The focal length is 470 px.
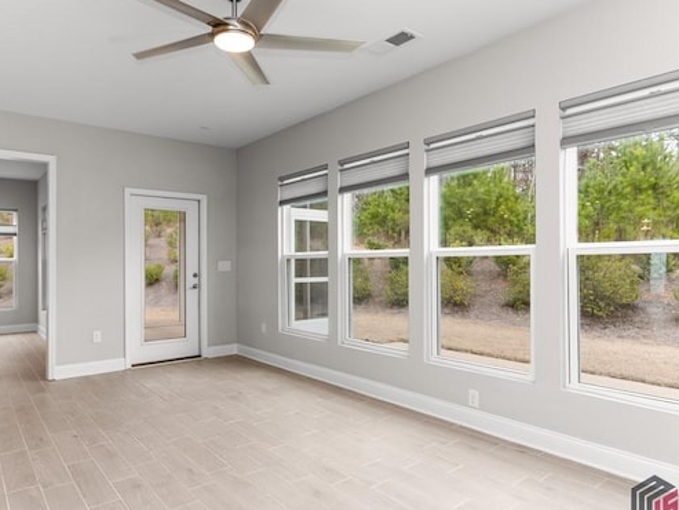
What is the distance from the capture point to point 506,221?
11.3 feet

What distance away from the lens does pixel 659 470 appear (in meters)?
2.59

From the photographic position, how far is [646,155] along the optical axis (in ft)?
9.27

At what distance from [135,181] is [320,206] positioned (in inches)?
85.2

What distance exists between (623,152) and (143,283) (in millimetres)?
4709

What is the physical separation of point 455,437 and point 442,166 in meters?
1.97

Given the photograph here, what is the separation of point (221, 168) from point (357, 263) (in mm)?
2499

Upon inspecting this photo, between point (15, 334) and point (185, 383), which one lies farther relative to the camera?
point (15, 334)

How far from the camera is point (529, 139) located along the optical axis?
10.5ft

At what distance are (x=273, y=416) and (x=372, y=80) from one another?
2.82 m

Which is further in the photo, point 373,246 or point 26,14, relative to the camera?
point 373,246

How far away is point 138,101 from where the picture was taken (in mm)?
4254

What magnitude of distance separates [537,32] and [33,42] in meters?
3.32

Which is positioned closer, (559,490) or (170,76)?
(559,490)

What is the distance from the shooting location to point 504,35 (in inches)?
128

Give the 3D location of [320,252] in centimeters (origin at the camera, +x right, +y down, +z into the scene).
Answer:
(-21, -2, 492)

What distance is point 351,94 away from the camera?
13.9 ft

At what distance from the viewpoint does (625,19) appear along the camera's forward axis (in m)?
2.77

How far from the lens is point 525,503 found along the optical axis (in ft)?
7.78

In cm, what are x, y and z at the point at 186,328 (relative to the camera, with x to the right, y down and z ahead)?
(-190, 91, 566)

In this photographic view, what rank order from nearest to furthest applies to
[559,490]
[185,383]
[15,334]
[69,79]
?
1. [559,490]
2. [69,79]
3. [185,383]
4. [15,334]

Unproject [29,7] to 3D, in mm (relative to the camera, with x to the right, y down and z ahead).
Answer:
(-1819, -1450, 2657)

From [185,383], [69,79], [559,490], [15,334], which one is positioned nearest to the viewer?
[559,490]
